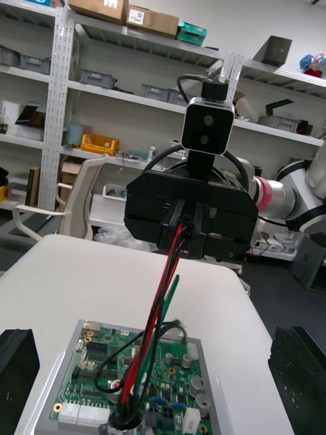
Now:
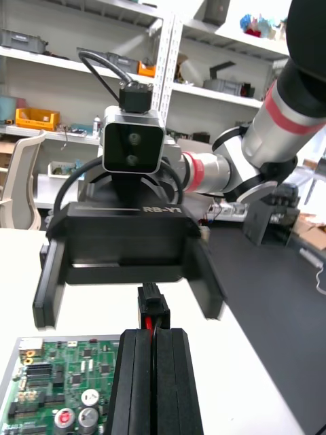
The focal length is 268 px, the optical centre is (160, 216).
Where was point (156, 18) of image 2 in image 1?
[217, 59]
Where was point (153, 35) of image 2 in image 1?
[212, 74]
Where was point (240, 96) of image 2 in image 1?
[296, 133]
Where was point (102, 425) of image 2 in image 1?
[149, 403]
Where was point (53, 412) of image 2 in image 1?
[108, 382]
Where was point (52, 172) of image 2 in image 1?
[106, 194]
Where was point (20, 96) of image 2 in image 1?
[88, 124]
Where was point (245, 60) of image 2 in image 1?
[303, 99]
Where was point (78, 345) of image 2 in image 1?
[129, 335]
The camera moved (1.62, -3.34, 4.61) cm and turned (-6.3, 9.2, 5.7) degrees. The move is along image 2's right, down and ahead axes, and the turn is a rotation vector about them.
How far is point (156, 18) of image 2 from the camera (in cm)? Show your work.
In image 1: (217, 59)
Lens distortion: small
Without the rotation = (217, 59) rotated by (6.3, -9.2, -5.7) degrees = (158, 17)
Disparity in x = 158 − 156 = 2 px, too small to triangulate
Depth by eye ≈ 221.7 cm
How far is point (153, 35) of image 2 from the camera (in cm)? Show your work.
In image 1: (212, 74)
Lens distortion: small
Without the rotation = (212, 74) rotated by (6.3, -9.2, -5.7) degrees = (154, 34)
Disparity in x = 154 − 153 = 1 px, too small to triangulate
Depth by eye ≈ 249.4 cm
